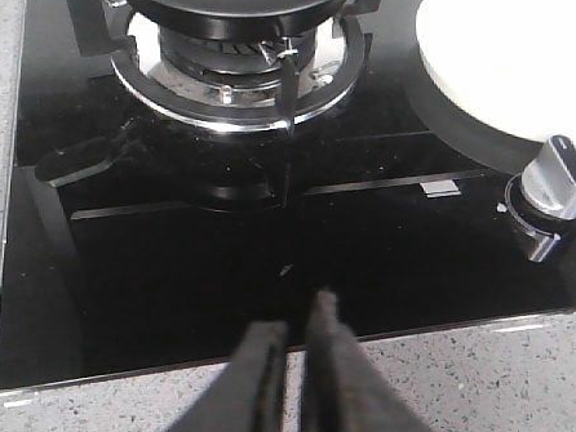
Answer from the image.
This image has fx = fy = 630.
Can you tell how far the spot at <287, 263> is from the camera?
Answer: ~34.8 cm
How far is the spot at <460, 227> from where the picture was taken?
Answer: ~37.1 cm
Which is nearer in depth, the spot at <543, 54> or the spot at <234, 151>?
Answer: The spot at <234, 151>
depth check: the spot at <36, 191> vs the spot at <309, 339>, which is farther
Answer: The spot at <36, 191>
The spot at <29, 130> — depth?
Answer: ~39.8 cm
